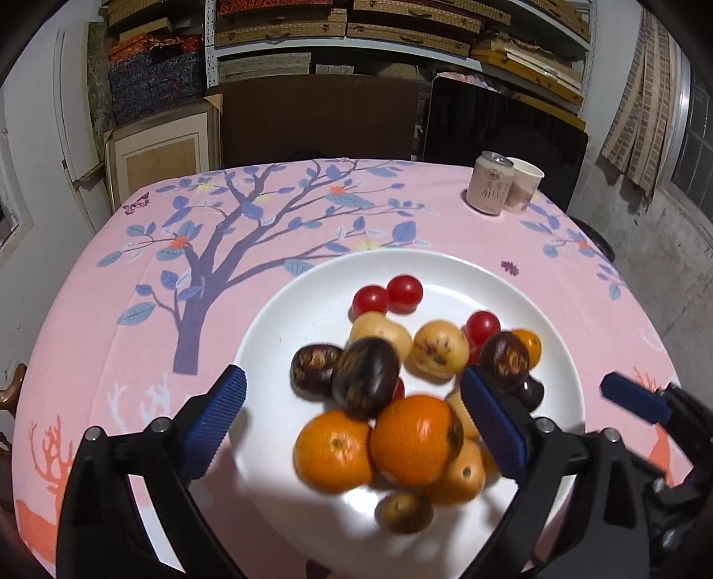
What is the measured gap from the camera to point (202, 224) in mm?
309

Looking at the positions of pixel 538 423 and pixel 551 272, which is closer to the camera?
pixel 538 423

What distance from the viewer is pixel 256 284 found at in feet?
0.812

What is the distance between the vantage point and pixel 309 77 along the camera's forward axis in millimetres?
842

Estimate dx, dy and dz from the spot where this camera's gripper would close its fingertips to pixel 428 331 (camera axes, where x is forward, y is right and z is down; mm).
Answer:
(46, 51, -9)

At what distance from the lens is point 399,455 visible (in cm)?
10.1

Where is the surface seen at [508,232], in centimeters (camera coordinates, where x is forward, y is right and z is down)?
(35.6, 23.3, -9.1)

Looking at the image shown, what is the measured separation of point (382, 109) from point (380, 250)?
1033 mm

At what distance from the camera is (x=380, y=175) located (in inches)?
16.77

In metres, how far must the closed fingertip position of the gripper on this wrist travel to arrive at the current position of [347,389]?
0.015

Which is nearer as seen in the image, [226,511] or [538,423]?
[538,423]

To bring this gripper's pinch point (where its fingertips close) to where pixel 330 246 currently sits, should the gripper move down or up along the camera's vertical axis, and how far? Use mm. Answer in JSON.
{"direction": "up", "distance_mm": 86}

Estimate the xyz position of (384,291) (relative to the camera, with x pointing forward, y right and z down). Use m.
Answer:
(0.210, 0.025, -0.002)

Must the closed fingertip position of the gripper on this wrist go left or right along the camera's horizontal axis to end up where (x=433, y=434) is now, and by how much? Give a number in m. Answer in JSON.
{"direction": "right", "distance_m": 0.034}

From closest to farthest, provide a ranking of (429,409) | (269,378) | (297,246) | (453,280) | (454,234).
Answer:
(429,409) → (269,378) → (453,280) → (297,246) → (454,234)

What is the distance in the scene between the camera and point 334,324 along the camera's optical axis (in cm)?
21.5

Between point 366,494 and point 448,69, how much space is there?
4.716ft

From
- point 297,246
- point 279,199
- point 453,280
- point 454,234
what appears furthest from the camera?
point 279,199

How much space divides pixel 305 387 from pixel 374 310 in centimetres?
7.6

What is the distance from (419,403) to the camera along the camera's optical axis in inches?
4.39

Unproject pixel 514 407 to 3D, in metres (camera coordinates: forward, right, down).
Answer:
(0.077, 0.056, 0.039)

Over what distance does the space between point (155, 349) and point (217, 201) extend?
0.248 metres

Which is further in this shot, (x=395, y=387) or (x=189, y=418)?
(x=395, y=387)

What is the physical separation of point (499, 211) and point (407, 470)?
40.9 cm

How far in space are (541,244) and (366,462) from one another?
395mm

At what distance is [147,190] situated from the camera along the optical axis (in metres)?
0.382

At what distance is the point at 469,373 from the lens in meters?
0.104
